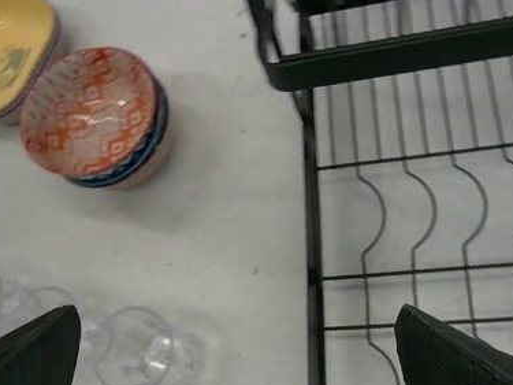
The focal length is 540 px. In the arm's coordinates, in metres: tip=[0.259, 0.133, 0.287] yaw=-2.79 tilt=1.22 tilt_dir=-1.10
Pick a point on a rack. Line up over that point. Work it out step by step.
Rack: at (471, 77)
Going straight down, the gripper lands at: (348, 372)
Gap right in the image: about 0.111 m
Gap up in the image: about 0.222 m
Image right, in the arm's axes = (cos(yaw), sin(yaw)) = (cos(-2.79), sin(-2.79)) = (-0.939, -0.344)
Image up, in the arm's axes = (-sin(yaw), cos(yaw)) = (0.344, -0.939)
Move = gap right * image right + gap up * image up = 0.111 * (-0.939, -0.344) + 0.222 * (0.344, -0.939) = (-0.028, -0.247) m
New position = tip + move = (0.259, 0.133) + (-0.028, -0.247) = (0.231, -0.114) m
Distance to move = sqrt((-0.028)^2 + (-0.247)^2) = 0.249 m
Already lined up (within 0.02 m)? 0.249 >= 0.02, so no
